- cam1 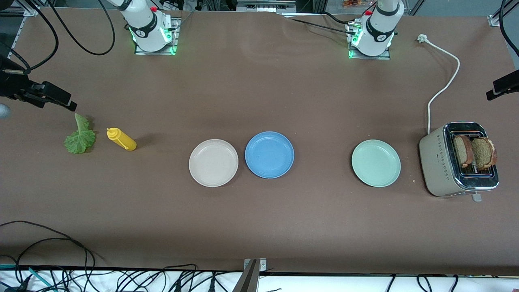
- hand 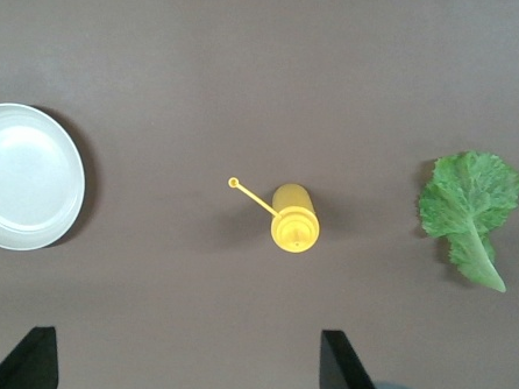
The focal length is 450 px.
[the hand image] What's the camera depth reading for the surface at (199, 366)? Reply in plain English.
Its depth is about 64 cm.
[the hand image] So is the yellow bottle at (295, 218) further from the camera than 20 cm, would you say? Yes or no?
Yes.
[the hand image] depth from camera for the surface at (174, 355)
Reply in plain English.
Looks like 64 cm.
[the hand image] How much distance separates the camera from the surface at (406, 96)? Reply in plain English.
Roughly 56 cm.
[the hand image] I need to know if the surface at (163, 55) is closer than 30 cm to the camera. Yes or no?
No.
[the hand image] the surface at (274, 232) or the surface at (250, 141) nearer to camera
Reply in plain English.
That would be the surface at (274, 232).
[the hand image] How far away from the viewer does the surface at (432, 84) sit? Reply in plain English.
Approximately 56 cm.
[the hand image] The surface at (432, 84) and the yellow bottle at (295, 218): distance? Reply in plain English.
Roughly 26 cm.
